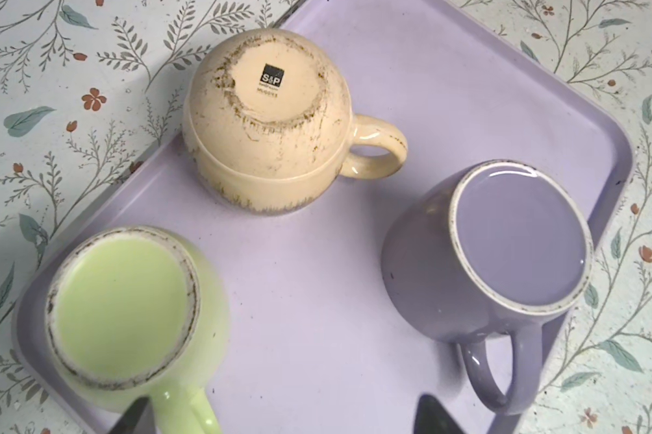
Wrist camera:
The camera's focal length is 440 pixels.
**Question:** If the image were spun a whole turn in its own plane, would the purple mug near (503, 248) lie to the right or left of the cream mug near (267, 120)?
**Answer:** right

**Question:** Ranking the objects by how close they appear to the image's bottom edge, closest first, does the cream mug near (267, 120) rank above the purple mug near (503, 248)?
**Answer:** no

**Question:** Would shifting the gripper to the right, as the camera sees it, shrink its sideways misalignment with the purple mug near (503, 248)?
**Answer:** yes

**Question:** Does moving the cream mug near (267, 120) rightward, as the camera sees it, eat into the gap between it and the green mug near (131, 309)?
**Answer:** no

